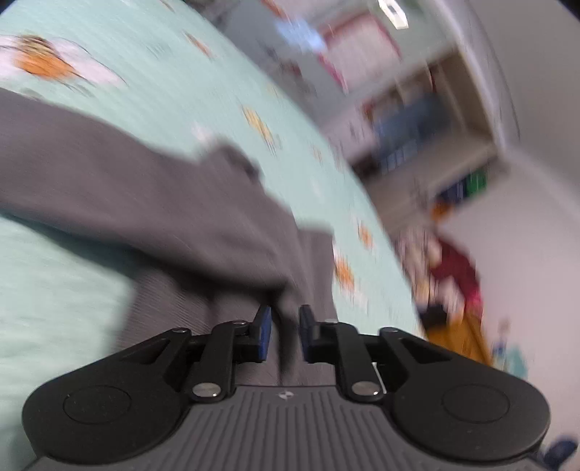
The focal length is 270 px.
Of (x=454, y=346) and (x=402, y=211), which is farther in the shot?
(x=402, y=211)

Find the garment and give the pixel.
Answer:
(145,174)

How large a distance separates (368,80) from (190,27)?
1.661 meters

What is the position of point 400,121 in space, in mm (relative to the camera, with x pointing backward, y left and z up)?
(-3280, -1579, 1746)

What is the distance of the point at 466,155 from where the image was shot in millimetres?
2214

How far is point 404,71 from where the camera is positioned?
174.3cm

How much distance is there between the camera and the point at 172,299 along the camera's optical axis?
156mm

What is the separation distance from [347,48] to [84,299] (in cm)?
227.4

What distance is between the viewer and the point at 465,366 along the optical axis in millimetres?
62

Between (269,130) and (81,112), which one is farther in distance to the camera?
(269,130)

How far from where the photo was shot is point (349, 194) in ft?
3.063

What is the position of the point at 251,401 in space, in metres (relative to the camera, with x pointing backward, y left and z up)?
(-0.061, 0.009, -0.040)

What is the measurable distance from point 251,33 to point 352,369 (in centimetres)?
226.9

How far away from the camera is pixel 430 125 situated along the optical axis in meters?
3.264

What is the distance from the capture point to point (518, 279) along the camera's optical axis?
145.2 cm

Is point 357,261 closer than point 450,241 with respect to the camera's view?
Yes

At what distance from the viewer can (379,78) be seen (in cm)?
180.0

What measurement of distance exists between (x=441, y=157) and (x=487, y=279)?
1476 mm
